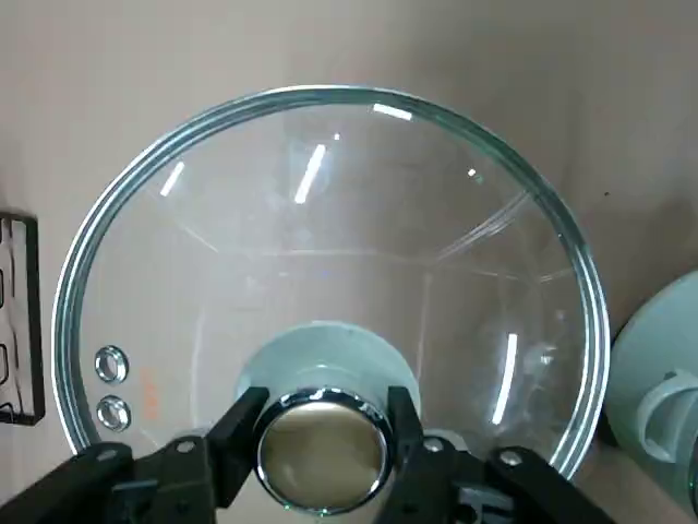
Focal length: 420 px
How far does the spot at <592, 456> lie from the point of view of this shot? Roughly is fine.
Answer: 19 inches
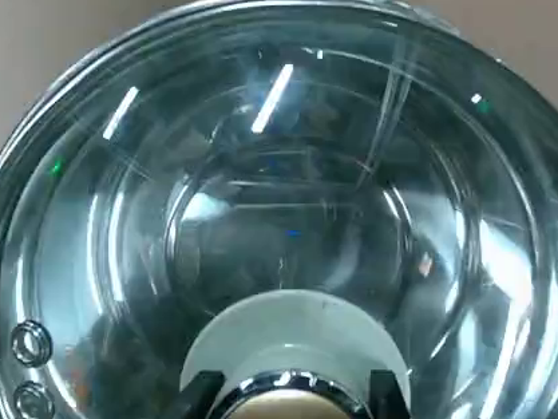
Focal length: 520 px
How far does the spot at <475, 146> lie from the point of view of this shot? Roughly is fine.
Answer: 7 inches
